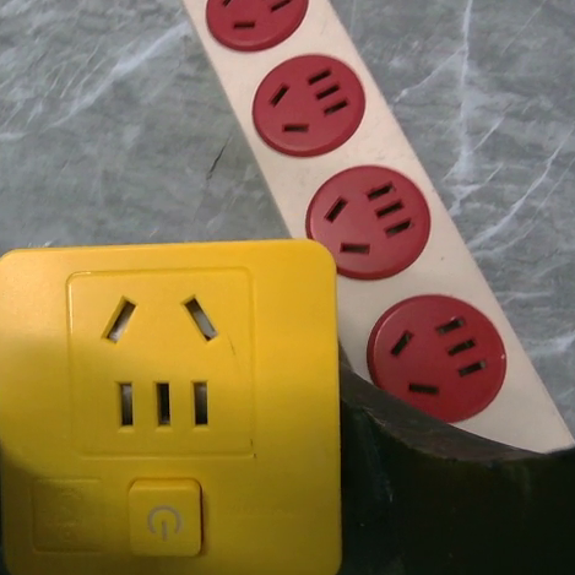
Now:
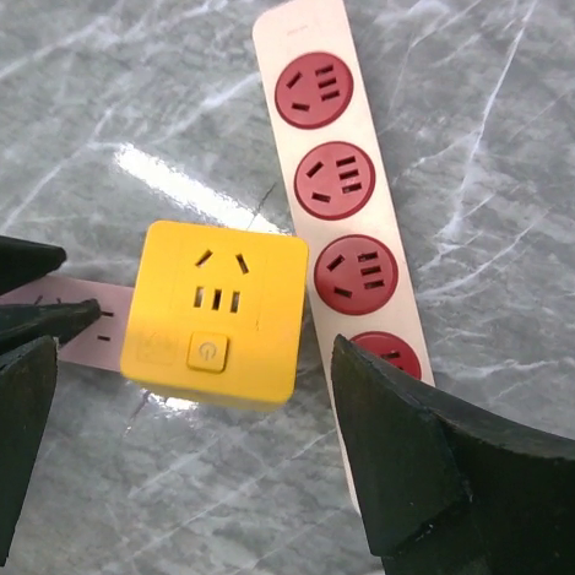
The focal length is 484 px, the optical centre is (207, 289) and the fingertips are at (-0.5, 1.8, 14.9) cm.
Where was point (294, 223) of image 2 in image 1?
[265, 176]
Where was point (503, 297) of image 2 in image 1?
[554, 239]
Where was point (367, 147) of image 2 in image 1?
[344, 55]
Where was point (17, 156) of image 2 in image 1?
out of view
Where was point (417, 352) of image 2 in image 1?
[489, 315]
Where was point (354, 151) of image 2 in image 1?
[328, 62]
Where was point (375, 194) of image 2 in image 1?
[369, 110]
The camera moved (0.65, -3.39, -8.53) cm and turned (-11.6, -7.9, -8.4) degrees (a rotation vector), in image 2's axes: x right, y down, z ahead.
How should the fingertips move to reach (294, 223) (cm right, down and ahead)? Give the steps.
In image 1: (265, 176)
Lens distortion: small
With the camera's turn undone = (265, 176) rotated by (11.6, 7.9, 8.4) degrees = (366, 77)
Parallax in y = 77 - 223 = -146 px
Pixels from centre = 77 - 289 = -212 px
Depth = (focal length * move down - pixels from centre * move ahead) / parallax = (484 * (-3.39) - (-212) * (-8.53)) / (-146) = (-1640.76 - 1808.36) / (-146) = -3449.12 / (-146) = 23.6 cm
Right of the camera = (x - centre x) * depth / focal length = (294 - 207) * 23.6 / 484 = 4.2 cm
Down from the camera = (y - centre y) * depth / focal length = (223 - 289) * 23.6 / 484 = -3.2 cm
From the fingertips = (right, down, depth) - fingertips = (4.2, -3.2, 23.6) - (-0.5, 1.8, 14.9) = (4.7, -5.0, 8.7) cm
Between the fingers? no
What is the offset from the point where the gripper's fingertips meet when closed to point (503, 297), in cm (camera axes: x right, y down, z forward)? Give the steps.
In image 1: (554, 239)
Lens distortion: small
With the camera's turn undone = (554, 239) rotated by (11.6, 7.9, 8.4) degrees = (694, 190)
Parallax in x = 694 - 503 = 191 px
Pixels from centre = 694 - 207 = 487 px
Depth = (focal length * move right - pixels from centre * move ahead) / parallax = (484 * 0.65 - 487 * (-8.53)) / 191 = (314.6 - (-4154.11)) / 191 = 4468.71 / 191 = 23.4 cm
Right of the camera ~ 14.5 cm
Down from the camera ~ 0.4 cm
From the fingertips = (right, down, depth) - fingertips = (14.5, 0.4, 23.4) - (-0.5, 1.8, 14.9) = (15.0, -1.4, 8.5) cm
Between the fingers? no
